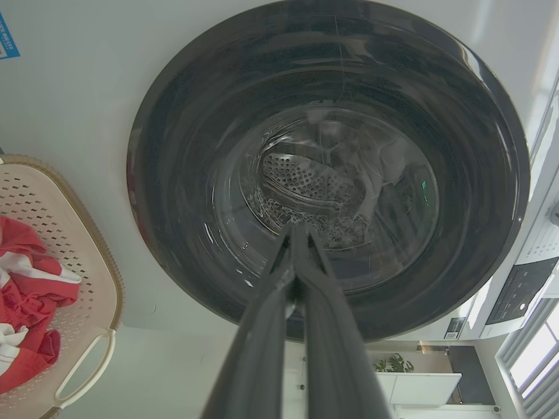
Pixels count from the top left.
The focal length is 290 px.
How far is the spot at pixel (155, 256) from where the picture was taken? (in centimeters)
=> 42.1 centimeters
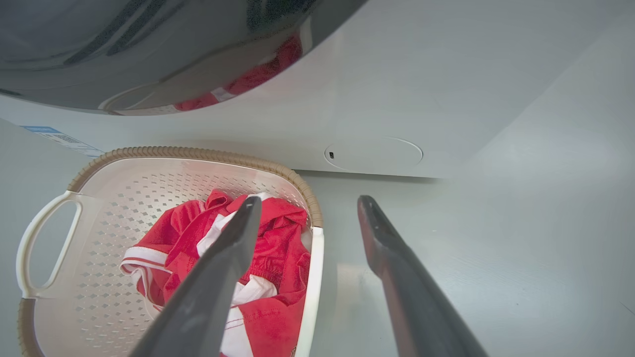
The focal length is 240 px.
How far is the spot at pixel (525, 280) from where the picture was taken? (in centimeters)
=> 28.6 centimeters
